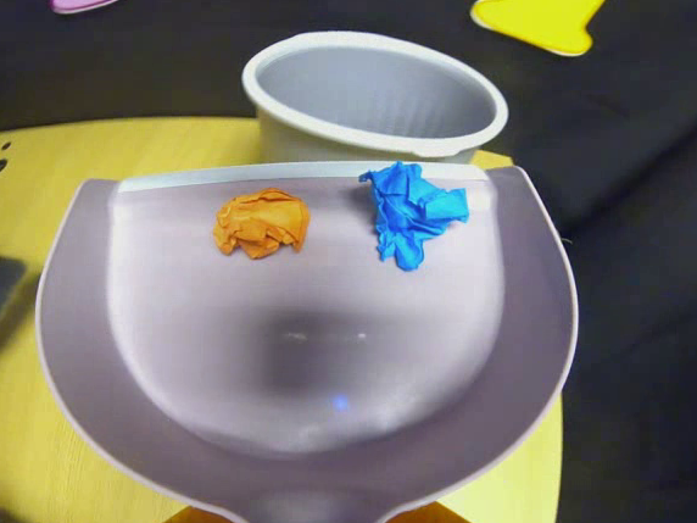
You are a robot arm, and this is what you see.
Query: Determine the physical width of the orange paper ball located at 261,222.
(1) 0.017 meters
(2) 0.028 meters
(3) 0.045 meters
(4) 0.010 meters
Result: (3)
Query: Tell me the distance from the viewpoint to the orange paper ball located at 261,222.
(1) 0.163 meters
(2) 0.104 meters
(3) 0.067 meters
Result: (1)
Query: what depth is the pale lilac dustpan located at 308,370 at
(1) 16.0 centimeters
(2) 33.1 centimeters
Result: (1)
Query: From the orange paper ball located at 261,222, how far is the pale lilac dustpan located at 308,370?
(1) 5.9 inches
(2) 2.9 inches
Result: (2)
